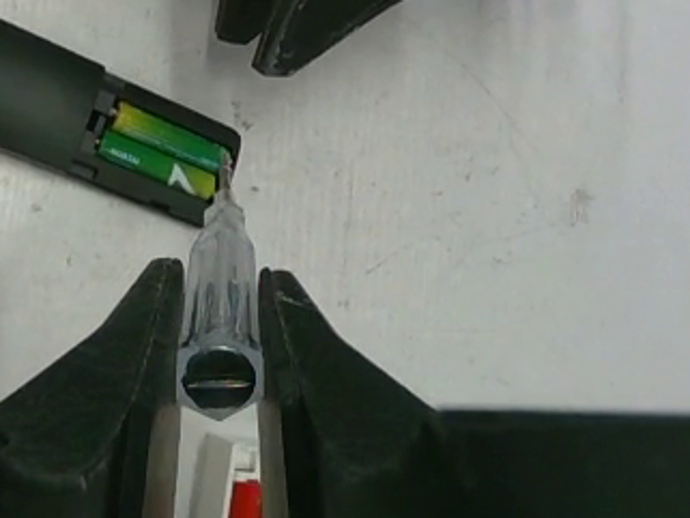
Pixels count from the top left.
Which has the larger depth value, the surface at [117, 261] or the surface at [540, 321]?
Options: the surface at [117, 261] | the surface at [540, 321]
-> the surface at [540, 321]
Find the distance between the surface at [527, 405] and the surface at [243, 29].
Options: 12 centimetres | 21 centimetres
-> 21 centimetres
does the surface at [441, 239] exceed 27 centimetres in distance from the camera
Options: No | Yes
-> Yes
Tell me which of the surface at [284, 114] and the surface at [527, 405] sits nearer to the lens.
Options: the surface at [284, 114] | the surface at [527, 405]
-> the surface at [284, 114]
depth of the surface at [243, 29]
Options: 12 centimetres | 26 centimetres
-> 26 centimetres
How far away from the viewer does the surface at [325, 353] sit?
Options: 2 centimetres | 10 centimetres | 1 centimetre | 5 centimetres
-> 10 centimetres
The surface at [325, 353] from the surface at [540, 321], distance?
Options: 60 centimetres | 122 centimetres | 29 centimetres
-> 29 centimetres
How far apart, point to point, are the surface at [441, 239] and the surface at [117, 261]?
Options: 14 centimetres | 20 centimetres
-> 14 centimetres
